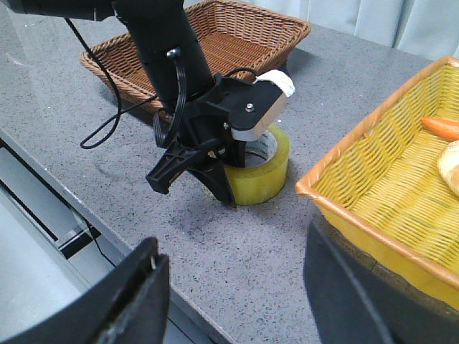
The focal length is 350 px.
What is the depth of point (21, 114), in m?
0.557
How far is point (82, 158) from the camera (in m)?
0.483
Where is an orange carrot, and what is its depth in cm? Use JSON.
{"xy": [447, 129], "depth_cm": 47.1}
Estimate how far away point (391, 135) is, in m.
0.456
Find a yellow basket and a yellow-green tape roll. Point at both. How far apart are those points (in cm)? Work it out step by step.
Yellow basket: pixel (376, 186), depth ≈ 42.3 cm
Yellow-green tape roll: pixel (255, 184), depth ≈ 39.0 cm
Offset across the image ≈ 14.7 cm
Depth offset = 42.3 − 39.0 = 3.3 cm
Total distance = √(offset across the image² + depth offset²) = √(14.7² + 3.3²) = 15.1 cm
